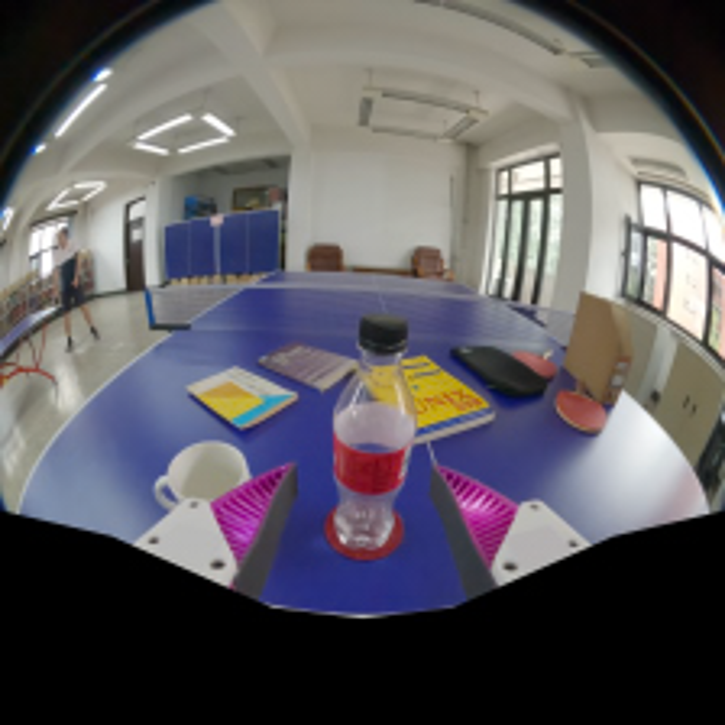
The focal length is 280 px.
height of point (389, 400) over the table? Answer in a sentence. It's 200 millimetres up.
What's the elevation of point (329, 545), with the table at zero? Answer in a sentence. It's 0 millimetres up.
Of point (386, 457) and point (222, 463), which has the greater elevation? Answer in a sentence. It's point (386, 457).
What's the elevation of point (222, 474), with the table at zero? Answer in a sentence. Its height is 52 millimetres.
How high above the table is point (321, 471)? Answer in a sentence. It's 0 millimetres up.
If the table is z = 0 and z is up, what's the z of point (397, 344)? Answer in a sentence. It's 236 millimetres up.
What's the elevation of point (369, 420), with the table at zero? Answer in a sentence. Its height is 188 millimetres.
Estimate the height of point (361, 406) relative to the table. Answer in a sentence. Its height is 194 millimetres.
